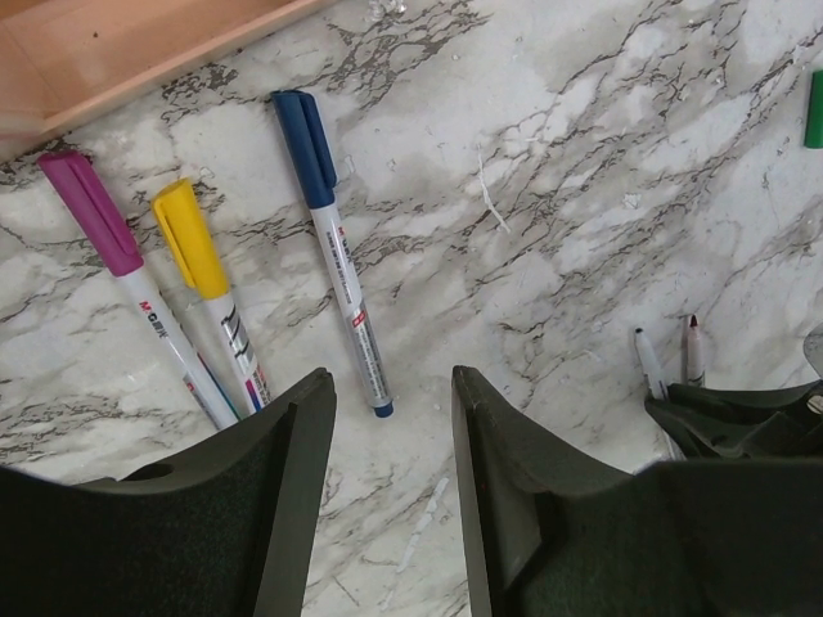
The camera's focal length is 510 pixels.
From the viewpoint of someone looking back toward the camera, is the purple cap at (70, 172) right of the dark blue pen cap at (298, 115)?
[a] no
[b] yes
[b]
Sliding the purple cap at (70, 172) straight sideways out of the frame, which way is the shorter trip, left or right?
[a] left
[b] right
[a]
